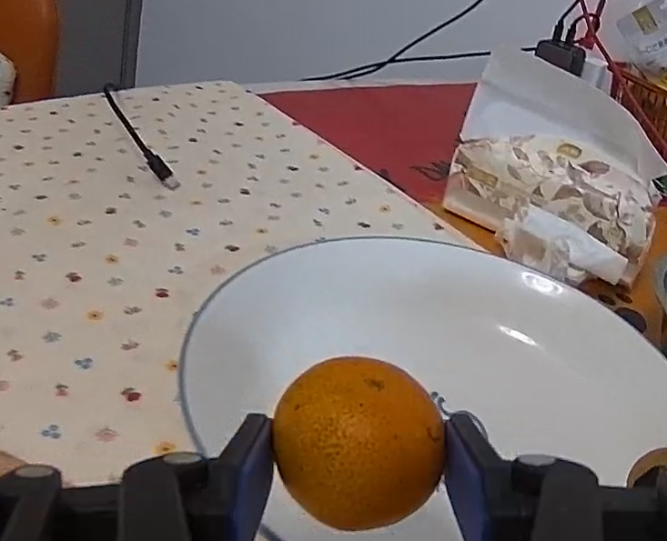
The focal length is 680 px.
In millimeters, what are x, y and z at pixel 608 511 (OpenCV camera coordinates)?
(42, 37, 94)

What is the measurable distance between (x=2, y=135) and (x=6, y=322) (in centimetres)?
22.6

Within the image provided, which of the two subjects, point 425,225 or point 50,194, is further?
point 425,225

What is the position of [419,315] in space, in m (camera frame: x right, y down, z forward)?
(0.040, 0.021, 0.313)

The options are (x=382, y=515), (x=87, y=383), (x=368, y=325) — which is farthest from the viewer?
(x=368, y=325)

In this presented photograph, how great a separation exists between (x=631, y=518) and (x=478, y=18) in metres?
0.962

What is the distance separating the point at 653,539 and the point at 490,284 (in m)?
0.233

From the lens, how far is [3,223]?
1.136 ft

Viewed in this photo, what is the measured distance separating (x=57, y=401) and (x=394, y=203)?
0.255m

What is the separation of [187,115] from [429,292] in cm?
29.5

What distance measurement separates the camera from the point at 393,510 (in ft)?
0.450

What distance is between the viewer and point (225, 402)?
0.752 feet

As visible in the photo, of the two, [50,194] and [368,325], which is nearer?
[368,325]

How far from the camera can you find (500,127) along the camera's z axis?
1.391 feet

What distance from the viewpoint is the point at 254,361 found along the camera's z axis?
260 mm

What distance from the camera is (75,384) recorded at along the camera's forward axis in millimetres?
260

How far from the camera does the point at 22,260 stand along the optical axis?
0.323 meters

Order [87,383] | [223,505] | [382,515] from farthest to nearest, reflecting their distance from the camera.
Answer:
[87,383] > [382,515] > [223,505]

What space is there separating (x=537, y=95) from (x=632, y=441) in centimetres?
23.3

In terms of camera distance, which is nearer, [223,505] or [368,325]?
[223,505]

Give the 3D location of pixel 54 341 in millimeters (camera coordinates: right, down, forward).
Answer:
(-122, 31, 277)

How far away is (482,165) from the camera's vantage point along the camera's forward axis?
0.431m

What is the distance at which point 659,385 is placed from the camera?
0.265m
